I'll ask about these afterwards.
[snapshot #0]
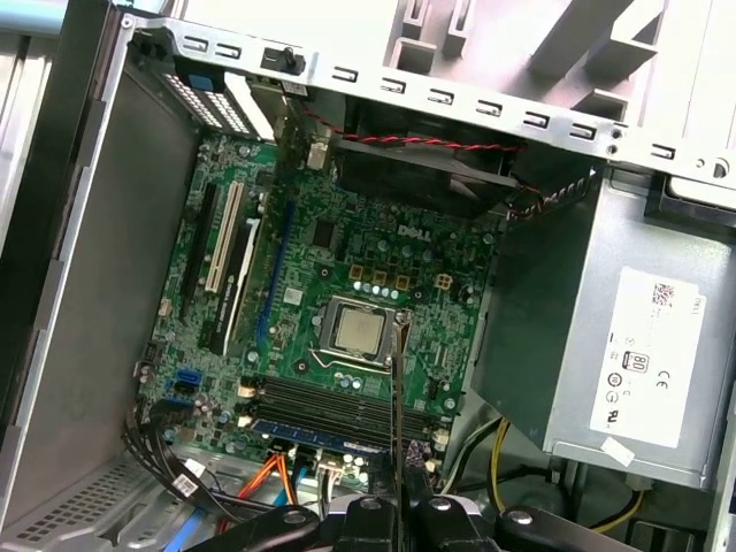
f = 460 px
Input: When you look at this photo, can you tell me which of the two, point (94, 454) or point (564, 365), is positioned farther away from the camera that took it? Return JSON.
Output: {"result": "point (94, 454)"}
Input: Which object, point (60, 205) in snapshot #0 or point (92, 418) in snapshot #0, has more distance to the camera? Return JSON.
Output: {"result": "point (92, 418) in snapshot #0"}
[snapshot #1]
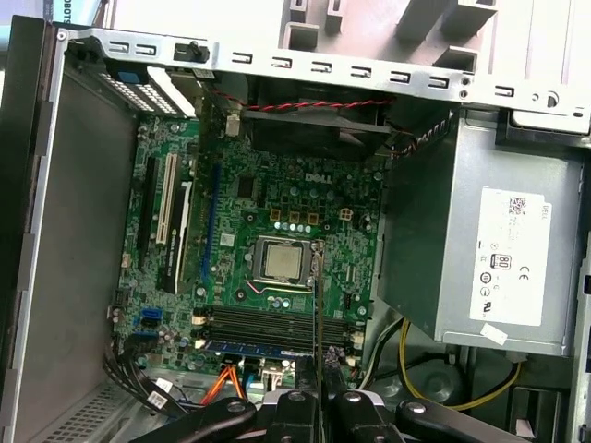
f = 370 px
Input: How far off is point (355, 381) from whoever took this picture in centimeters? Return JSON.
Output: {"result_cm": 35.1}
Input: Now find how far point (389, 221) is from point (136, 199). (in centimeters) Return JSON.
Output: {"result_cm": 24.7}
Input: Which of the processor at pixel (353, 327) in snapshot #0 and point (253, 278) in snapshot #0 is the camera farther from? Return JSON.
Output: {"result": "processor at pixel (353, 327) in snapshot #0"}
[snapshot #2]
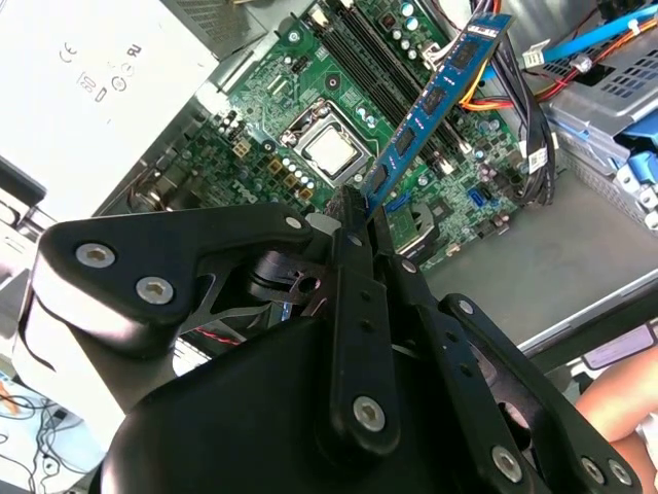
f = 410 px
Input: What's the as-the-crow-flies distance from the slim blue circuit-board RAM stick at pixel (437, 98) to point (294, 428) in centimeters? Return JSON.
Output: {"result_cm": 12.7}
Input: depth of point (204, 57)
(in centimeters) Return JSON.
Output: {"result_cm": 17.7}
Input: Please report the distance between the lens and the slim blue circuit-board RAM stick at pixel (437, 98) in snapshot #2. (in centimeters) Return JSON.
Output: {"result_cm": 15.0}
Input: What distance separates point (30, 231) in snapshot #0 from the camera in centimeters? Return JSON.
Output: {"result_cm": 19.9}
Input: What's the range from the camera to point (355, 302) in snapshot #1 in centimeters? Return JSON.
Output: {"result_cm": 35.6}
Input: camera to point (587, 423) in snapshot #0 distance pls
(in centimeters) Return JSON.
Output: {"result_cm": 21.2}
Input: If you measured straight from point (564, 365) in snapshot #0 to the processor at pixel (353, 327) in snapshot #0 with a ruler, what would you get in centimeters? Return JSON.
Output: {"result_cm": 17.1}
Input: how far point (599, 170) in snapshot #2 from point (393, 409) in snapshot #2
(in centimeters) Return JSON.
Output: {"result_cm": 25.8}
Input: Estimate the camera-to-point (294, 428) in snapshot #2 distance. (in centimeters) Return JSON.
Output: {"result_cm": 6.6}
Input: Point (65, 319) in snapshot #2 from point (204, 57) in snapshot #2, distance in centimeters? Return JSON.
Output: {"result_cm": 14.1}
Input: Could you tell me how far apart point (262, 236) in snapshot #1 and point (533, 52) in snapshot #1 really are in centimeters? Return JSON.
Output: {"result_cm": 33.9}
